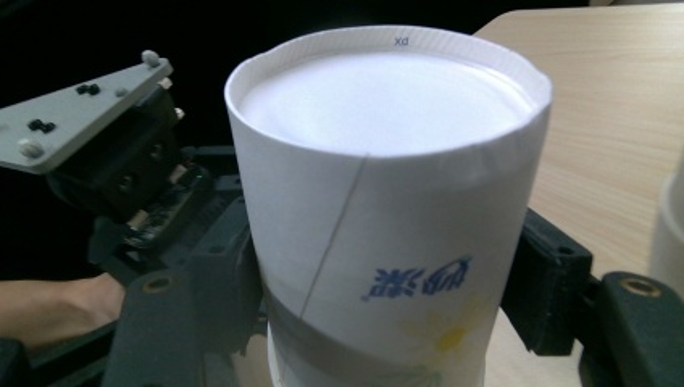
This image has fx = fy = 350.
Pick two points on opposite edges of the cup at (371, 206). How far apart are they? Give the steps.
Real size ≈ 4.9 cm
Opposite edges: (247, 206), (526, 206)
Size in pixels = 526 - 247 = 279 px
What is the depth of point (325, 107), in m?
0.065
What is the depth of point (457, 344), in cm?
6.7
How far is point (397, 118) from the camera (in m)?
0.060
